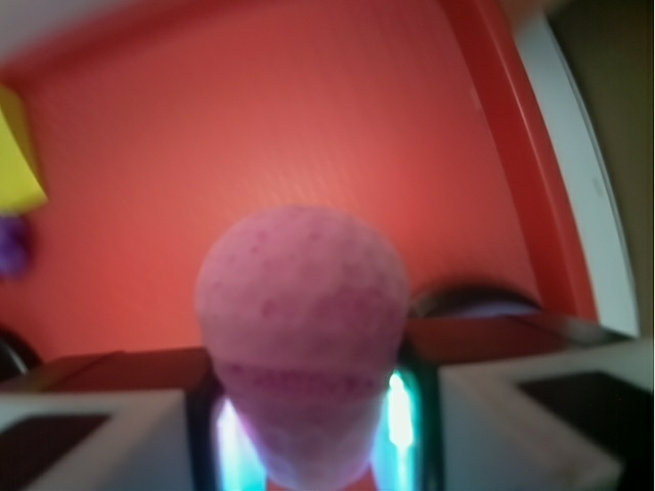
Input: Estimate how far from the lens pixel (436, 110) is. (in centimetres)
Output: 16.1cm
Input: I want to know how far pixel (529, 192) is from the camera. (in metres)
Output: 0.156m
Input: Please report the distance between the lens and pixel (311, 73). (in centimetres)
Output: 16.1cm
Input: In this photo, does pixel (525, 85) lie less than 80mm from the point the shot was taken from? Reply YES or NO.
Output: NO
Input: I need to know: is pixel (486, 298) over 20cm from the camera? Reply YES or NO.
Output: NO
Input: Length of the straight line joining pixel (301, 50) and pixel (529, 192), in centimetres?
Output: 13.0cm
